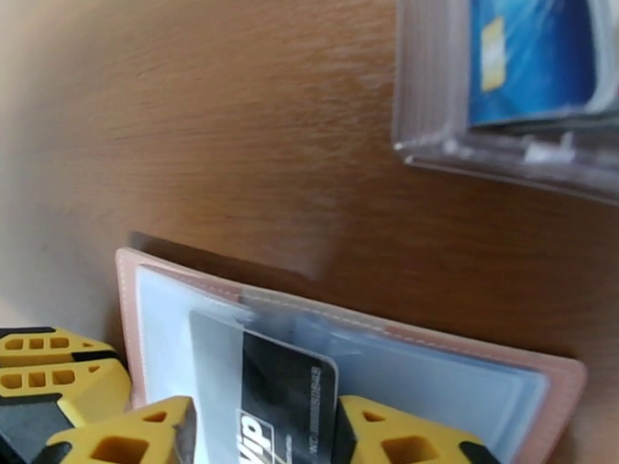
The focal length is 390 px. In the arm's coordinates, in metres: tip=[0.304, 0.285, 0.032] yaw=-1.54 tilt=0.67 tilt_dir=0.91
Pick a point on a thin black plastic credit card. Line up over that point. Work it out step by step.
Thin black plastic credit card: pixel (283, 403)
Spot straight below the gripper: (295, 393)
Offset right in the image ~ -0.004 m
Offset up in the image ~ -0.005 m
Image right, in the arm's axes = (cos(yaw), sin(yaw)) = (cos(-1.54), sin(-1.54)) = (0.031, -1.000)
Image up, in the arm's axes = (-sin(yaw), cos(yaw)) = (1.000, 0.031)
Move = offset right * image right + offset up * image up = -0.004 * (0.031, -1.000) + (-0.005) * (1.000, 0.031) = (-0.005, 0.004) m
Goal = tip + move = (0.304, 0.285) + (-0.005, 0.004) = (0.299, 0.289) m
Distance to move = sqrt((-0.005)**2 + 0.004**2) = 0.006 m
Lined up before moving (within 0.02 m)? 0.006 < 0.02, so yes
